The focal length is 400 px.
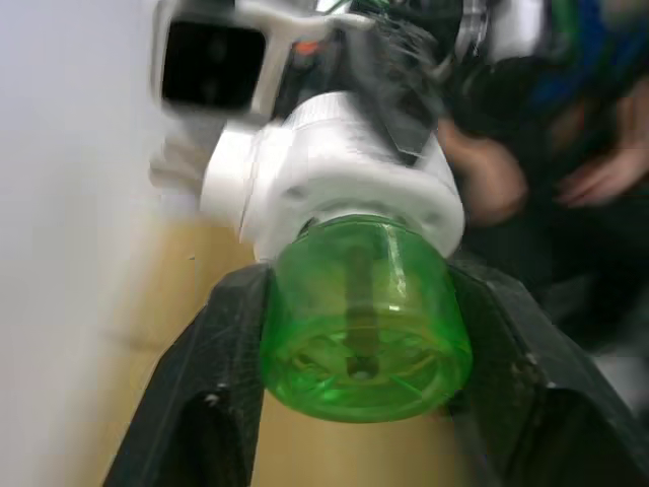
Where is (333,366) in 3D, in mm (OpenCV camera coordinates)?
(2, 26, 84)

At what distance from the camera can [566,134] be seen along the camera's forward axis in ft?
2.892

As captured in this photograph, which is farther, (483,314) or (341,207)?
(341,207)

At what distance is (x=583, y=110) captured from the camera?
2.664ft

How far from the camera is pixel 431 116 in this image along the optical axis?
0.117 meters

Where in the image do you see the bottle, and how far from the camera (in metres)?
[360, 325], 0.074 metres

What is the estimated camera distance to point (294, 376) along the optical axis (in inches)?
3.27

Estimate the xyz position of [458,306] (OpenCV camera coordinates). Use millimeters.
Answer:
(29, 14, 86)

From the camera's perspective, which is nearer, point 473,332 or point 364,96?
point 473,332

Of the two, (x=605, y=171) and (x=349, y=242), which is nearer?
(x=349, y=242)

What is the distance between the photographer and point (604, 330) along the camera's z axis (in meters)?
0.838

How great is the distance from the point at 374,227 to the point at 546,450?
0.170 ft

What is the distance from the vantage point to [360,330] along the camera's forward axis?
75 mm

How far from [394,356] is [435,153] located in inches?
2.32

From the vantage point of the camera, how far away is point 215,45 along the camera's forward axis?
15.9cm

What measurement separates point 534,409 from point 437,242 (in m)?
0.047

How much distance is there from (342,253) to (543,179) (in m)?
0.982

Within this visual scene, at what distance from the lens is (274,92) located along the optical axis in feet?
0.581
